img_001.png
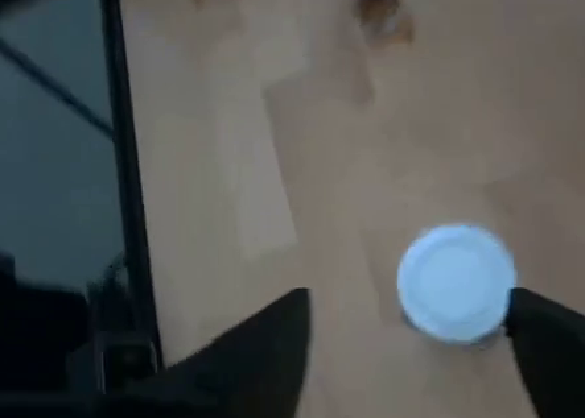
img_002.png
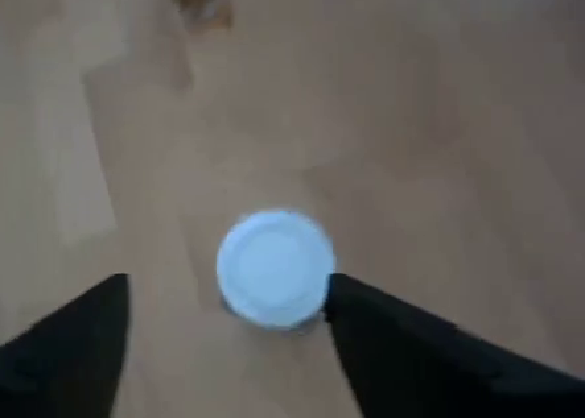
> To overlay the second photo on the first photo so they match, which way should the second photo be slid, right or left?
right
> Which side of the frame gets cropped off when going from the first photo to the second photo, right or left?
left
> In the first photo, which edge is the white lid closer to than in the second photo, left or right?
right
